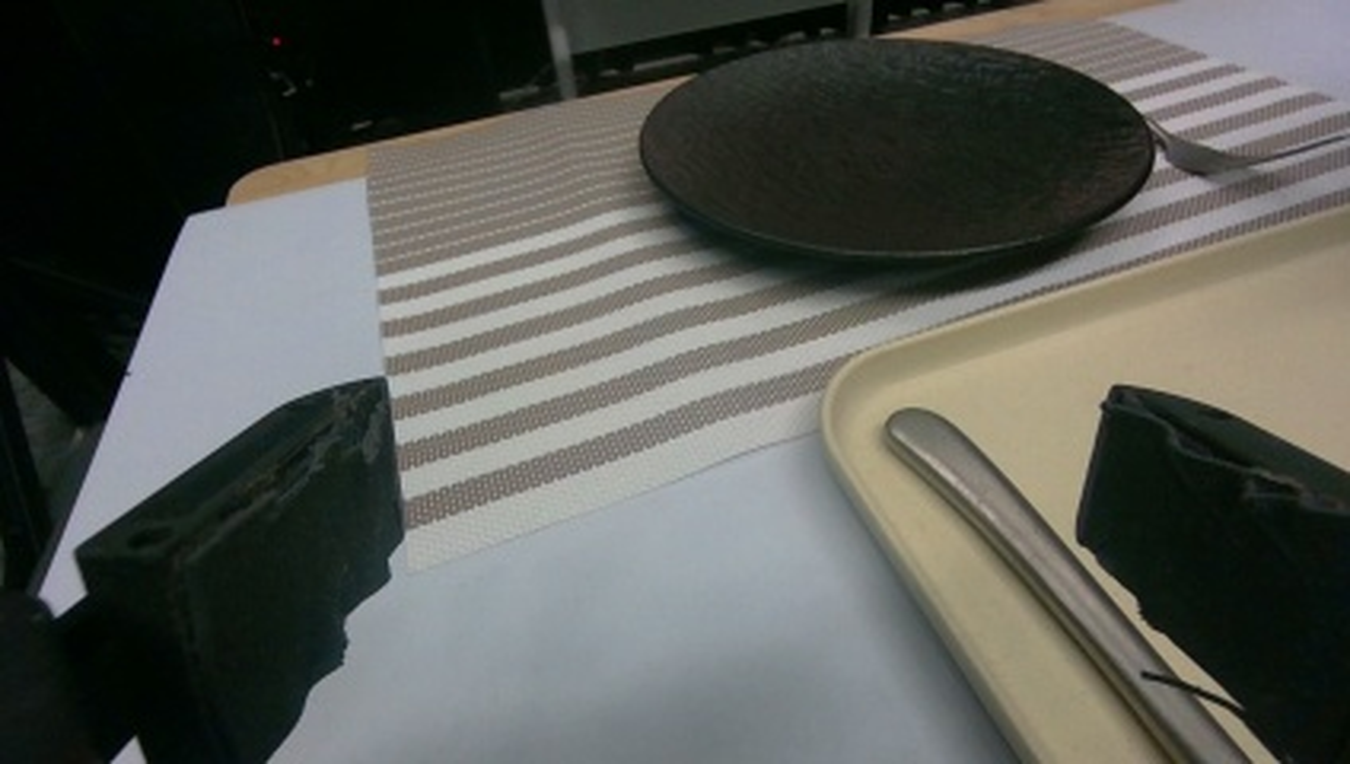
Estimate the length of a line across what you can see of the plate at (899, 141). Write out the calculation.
Real span ≈ 20.1 cm
Edge pixels: (641, 149), (1154, 149)
Span in the image = 1154 − 641 = 513 px
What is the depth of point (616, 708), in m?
0.151
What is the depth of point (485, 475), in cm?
20.2
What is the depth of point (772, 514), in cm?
18.5
